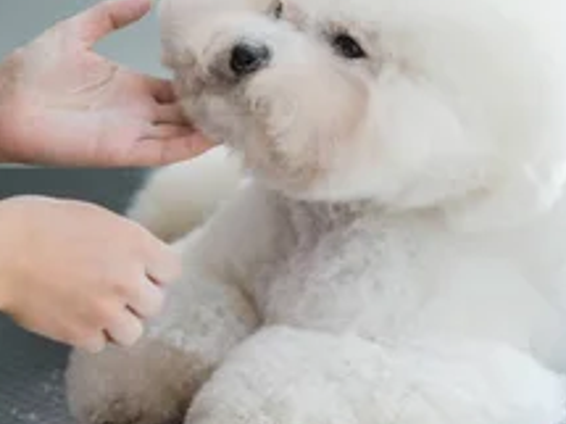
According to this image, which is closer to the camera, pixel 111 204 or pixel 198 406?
pixel 198 406

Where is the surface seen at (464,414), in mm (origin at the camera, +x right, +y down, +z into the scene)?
(118, 131, 1258)

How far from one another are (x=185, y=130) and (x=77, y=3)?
2341 mm

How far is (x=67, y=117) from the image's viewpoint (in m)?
1.33

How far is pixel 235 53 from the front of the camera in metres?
1.26

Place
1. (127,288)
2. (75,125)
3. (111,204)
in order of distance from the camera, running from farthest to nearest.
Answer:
(111,204) → (75,125) → (127,288)

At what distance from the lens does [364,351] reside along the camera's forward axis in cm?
129

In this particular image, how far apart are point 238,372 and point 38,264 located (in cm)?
24

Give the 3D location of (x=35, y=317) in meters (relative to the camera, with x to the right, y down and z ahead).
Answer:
(-0.14, 0.06, 1.10)

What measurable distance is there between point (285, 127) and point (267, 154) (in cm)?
4

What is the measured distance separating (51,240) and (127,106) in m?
0.27

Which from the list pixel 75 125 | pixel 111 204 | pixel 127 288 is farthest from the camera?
pixel 111 204

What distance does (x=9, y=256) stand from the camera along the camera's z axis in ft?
3.55

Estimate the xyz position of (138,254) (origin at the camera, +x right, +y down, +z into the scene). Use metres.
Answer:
(-0.08, 0.02, 1.13)

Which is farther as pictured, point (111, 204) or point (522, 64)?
point (111, 204)

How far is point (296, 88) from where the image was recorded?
124cm

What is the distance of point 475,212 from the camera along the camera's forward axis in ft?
4.26

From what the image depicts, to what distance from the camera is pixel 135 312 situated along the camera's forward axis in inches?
45.4

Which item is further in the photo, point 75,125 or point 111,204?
point 111,204

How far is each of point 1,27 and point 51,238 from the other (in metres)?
2.61

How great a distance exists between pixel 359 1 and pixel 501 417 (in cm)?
29

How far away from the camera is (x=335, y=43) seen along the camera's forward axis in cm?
127

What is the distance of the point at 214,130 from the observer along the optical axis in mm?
1305
